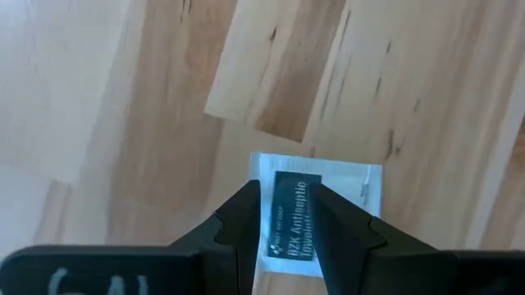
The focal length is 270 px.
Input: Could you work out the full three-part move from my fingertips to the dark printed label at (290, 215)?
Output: Right by 0.001 m, down by 0.009 m and forward by 0.001 m.
